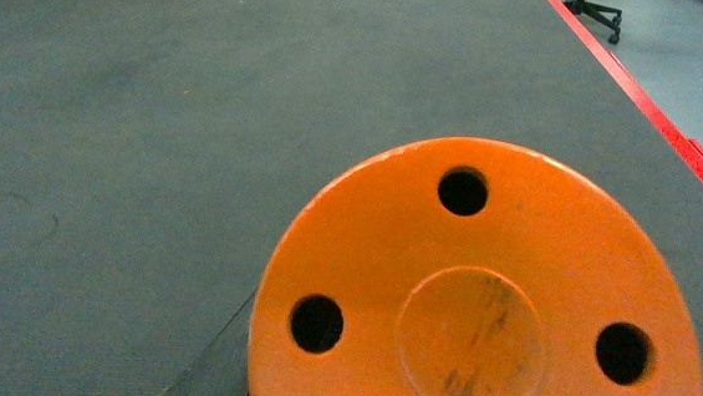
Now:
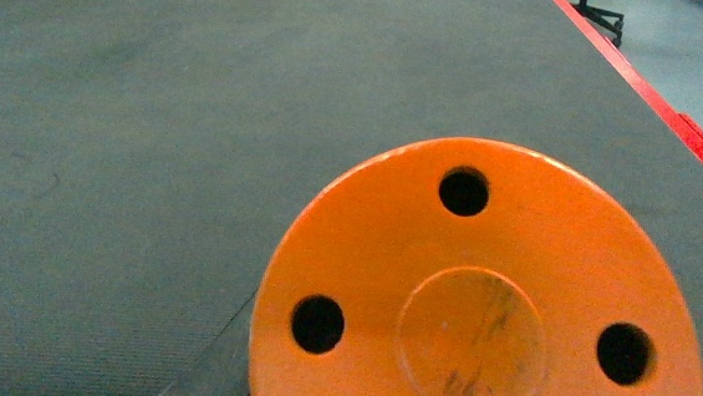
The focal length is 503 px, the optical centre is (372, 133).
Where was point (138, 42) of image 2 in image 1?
[136, 62]
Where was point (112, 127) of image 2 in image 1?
[112, 161]
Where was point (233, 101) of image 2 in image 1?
[235, 129]
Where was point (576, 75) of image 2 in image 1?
[583, 94]
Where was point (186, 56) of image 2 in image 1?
[185, 78]
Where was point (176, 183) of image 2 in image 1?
[179, 225]
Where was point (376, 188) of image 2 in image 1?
moved
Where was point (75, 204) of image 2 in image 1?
[76, 251]
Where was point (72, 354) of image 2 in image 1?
out of view
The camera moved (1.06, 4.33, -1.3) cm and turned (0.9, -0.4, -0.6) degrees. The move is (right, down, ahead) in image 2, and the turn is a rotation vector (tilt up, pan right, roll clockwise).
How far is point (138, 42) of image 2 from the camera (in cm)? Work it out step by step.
In image 1: (136, 62)
Lens distortion: small
With the camera's turn undone = (136, 62) rotated by (-0.9, 0.4, 0.6) degrees = (141, 68)
Disparity in y = 68 - 42 = 26 px
Pixels from centre = 68 - 133 = -65 px
Depth = (focal length · move down - pixels from centre · move ahead) / disparity = (503 · 4.33 - (-65) · (-1.3)) / 26 = (2177.99 - 84.5) / 26 = 2093.49 / 26 = 80.5 cm
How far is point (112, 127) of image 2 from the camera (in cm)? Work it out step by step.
In image 1: (112, 161)
Lens distortion: small
With the camera's turn undone = (112, 161) rotated by (-0.9, 0.4, 0.6) degrees = (116, 166)
Disparity in y = 166 - 127 = 39 px
Pixels from centre = 166 - 133 = 33 px
Depth = (focal length · move down - pixels from centre · move ahead) / disparity = (503 · 4.33 - 33 · (-1.3)) / 39 = (2177.99 - (-42.9)) / 39 = 2220.89 / 39 = 56.9 cm
